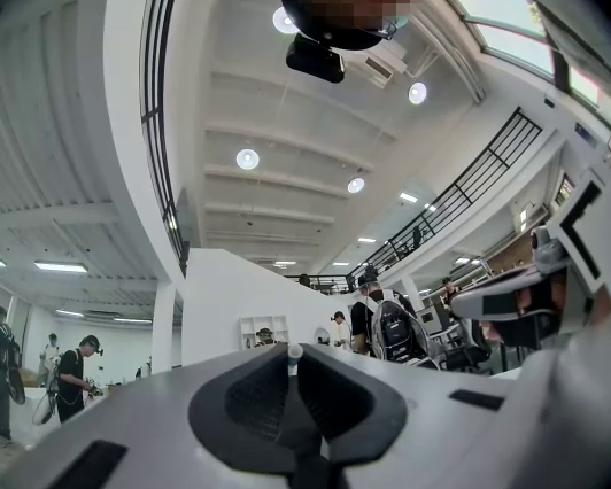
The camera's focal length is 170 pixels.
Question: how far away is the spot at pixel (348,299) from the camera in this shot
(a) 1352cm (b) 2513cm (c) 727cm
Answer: (c)

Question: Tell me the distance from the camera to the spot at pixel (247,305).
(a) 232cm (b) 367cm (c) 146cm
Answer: (b)

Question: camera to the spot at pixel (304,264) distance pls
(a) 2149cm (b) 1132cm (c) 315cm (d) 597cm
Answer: (b)

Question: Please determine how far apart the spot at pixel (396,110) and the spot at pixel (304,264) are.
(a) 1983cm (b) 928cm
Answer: (b)

